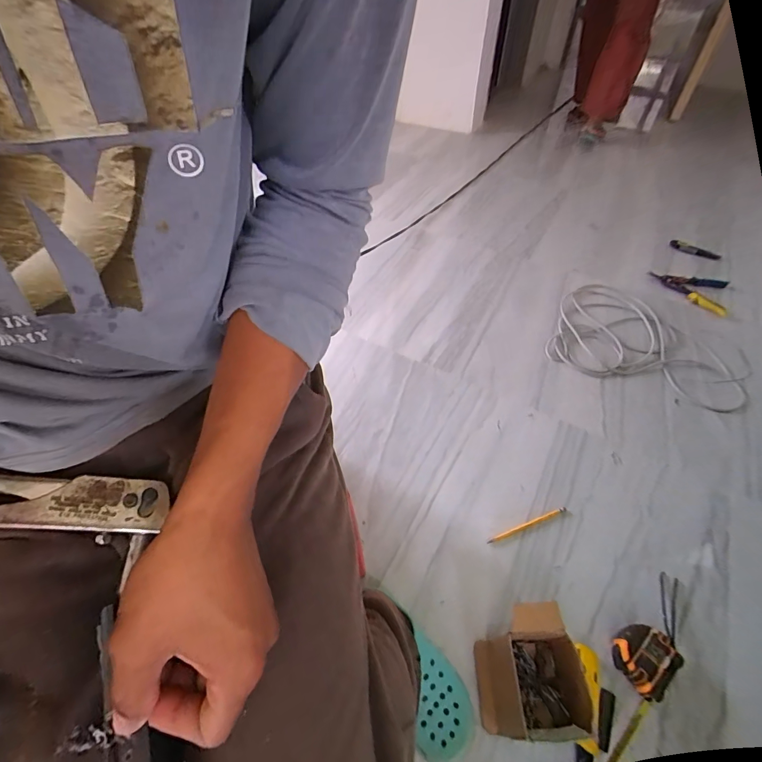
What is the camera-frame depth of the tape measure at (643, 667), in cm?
63.6
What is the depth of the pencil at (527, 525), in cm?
76.4
